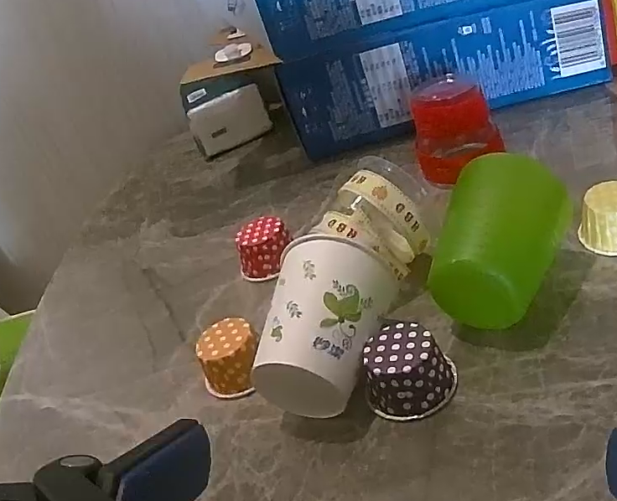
Q: Who's closer to the camera, the spot at pixel (x=269, y=231) or the spot at pixel (x=142, y=473)?
A: spot at pixel (x=142, y=473)
Q: Who's closer to the camera, the spot at pixel (x=372, y=223) or the spot at pixel (x=221, y=239)?
A: spot at pixel (x=372, y=223)
Q: Who's closer to the camera, the spot at pixel (x=590, y=294) or the spot at pixel (x=59, y=170)?
A: spot at pixel (x=590, y=294)
Q: Tell me the distance from the viewpoint to the spot at pixel (x=484, y=123). (Unit: mm) Just the number.
A: 452
